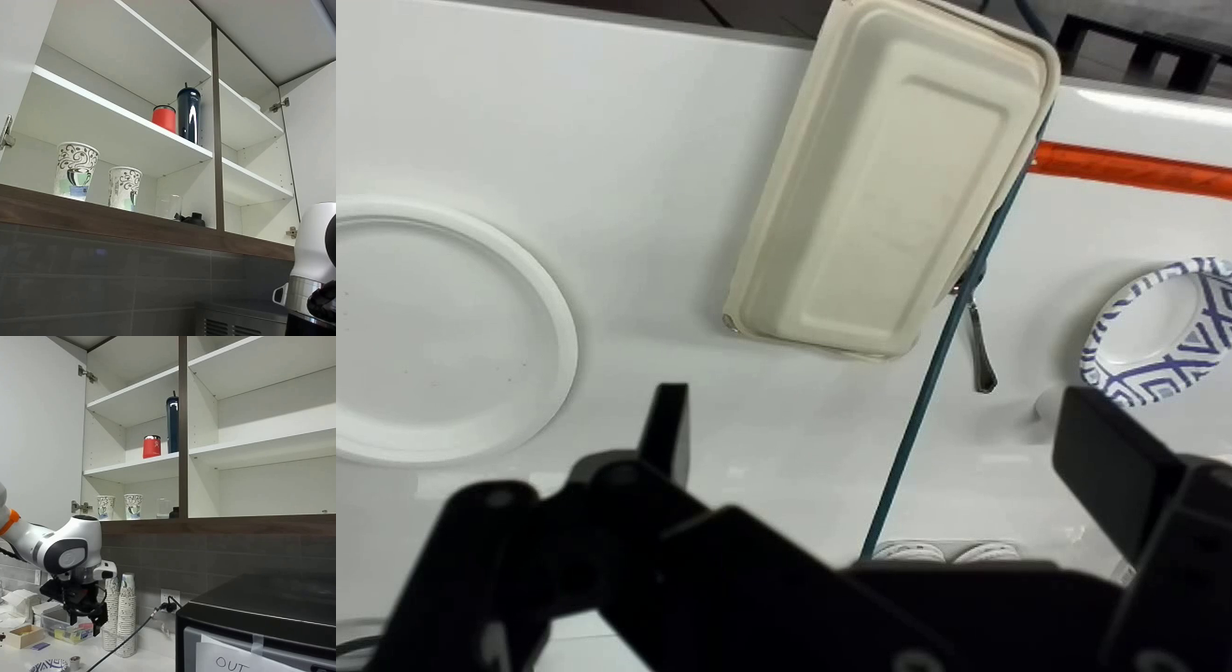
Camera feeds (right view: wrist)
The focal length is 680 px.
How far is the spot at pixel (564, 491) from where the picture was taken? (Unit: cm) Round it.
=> Its depth is about 12cm.
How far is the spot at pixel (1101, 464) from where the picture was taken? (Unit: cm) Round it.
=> Its depth is about 14cm.
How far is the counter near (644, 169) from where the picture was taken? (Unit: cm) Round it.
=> Its depth is about 44cm.
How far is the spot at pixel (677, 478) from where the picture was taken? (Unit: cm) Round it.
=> Its depth is about 13cm.
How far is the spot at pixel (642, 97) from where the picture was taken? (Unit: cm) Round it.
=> Its depth is about 42cm.
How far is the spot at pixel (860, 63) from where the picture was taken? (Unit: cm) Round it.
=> Its depth is about 38cm.
